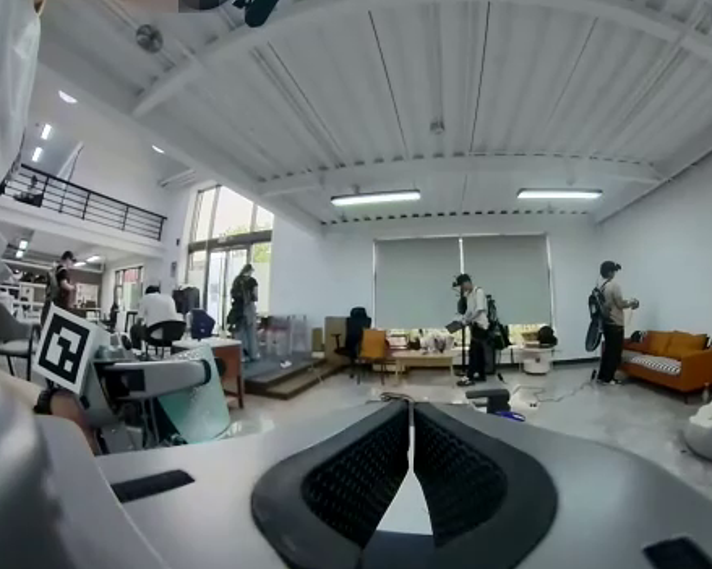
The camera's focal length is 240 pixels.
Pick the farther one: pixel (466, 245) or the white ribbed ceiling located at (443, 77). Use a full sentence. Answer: Between the white ribbed ceiling located at (443, 77) and pixel (466, 245), the one that lies farther from the camera is pixel (466, 245).
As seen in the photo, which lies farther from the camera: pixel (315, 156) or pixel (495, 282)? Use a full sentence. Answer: Between pixel (315, 156) and pixel (495, 282), the greater distance from the camera belongs to pixel (495, 282).
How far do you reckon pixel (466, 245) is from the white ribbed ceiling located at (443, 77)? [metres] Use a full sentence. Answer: The distance separating pixel (466, 245) and the white ribbed ceiling located at (443, 77) is roughly 3.32 meters.
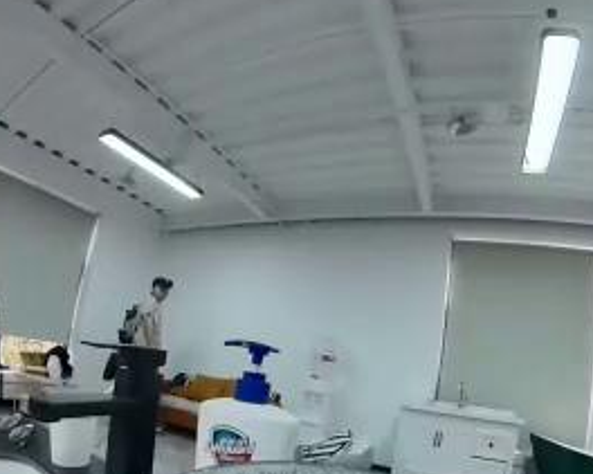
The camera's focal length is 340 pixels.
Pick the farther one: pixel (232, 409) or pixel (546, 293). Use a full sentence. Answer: Between pixel (546, 293) and pixel (232, 409), the one that lies farther from the camera is pixel (546, 293).
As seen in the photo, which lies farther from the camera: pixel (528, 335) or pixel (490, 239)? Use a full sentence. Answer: Between pixel (528, 335) and pixel (490, 239), the greater distance from the camera belongs to pixel (490, 239).
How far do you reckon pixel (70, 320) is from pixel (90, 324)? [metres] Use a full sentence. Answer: The distance separating pixel (70, 320) and pixel (90, 324) is roughly 0.27 meters.
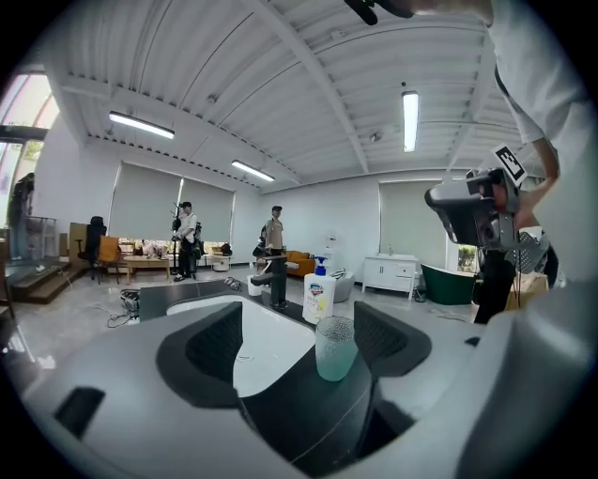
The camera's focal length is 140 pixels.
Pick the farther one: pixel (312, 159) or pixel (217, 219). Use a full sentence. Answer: Between pixel (217, 219) and pixel (312, 159), the one that lies farther from the camera is pixel (217, 219).
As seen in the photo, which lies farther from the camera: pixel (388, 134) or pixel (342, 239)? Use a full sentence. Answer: Between pixel (388, 134) and pixel (342, 239), the greater distance from the camera belongs to pixel (342, 239).
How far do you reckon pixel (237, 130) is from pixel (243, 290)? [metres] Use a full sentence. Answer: The distance separating pixel (237, 130) and pixel (243, 290) is roughly 2.77 meters.
